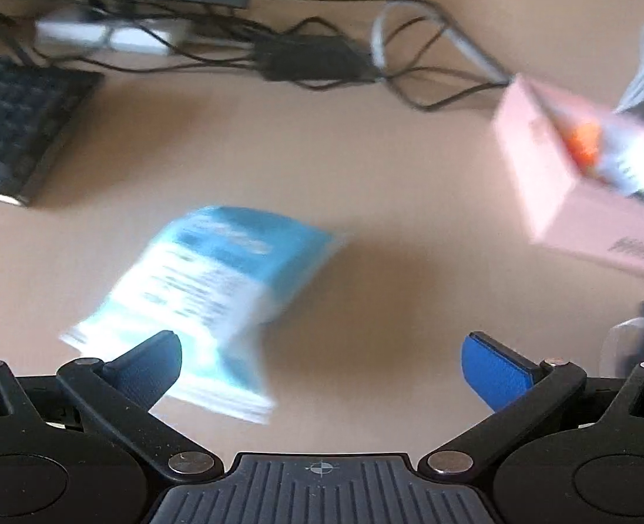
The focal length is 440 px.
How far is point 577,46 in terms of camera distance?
428 millimetres

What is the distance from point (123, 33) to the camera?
1.266 feet

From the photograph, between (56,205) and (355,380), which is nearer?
(355,380)

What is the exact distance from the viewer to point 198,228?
0.204 metres

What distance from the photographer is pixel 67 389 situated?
3.13 inches

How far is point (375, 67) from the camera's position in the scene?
396 mm

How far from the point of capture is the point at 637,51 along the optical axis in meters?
0.413

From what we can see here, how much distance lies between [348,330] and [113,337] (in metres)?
0.122

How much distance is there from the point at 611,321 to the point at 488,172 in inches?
6.90

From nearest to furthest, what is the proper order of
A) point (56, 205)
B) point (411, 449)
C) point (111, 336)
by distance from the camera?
point (111, 336) < point (411, 449) < point (56, 205)

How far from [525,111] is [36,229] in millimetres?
419

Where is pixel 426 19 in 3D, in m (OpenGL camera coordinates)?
(0.118, 0.268, -0.430)

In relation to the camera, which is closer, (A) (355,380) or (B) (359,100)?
(A) (355,380)

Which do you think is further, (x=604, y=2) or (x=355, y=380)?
(x=604, y=2)

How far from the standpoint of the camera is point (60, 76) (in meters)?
0.272

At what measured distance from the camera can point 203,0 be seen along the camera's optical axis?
30.3 centimetres

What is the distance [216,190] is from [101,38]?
0.873 feet

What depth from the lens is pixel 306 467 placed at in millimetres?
63

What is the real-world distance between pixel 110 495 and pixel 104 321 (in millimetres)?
144

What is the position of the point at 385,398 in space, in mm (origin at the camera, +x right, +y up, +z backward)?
(32, -69, -216)

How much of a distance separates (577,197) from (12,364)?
375mm

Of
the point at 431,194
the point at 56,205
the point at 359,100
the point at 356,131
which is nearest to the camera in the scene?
the point at 56,205

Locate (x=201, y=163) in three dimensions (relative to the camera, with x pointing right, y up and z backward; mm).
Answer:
(-87, 70, -306)
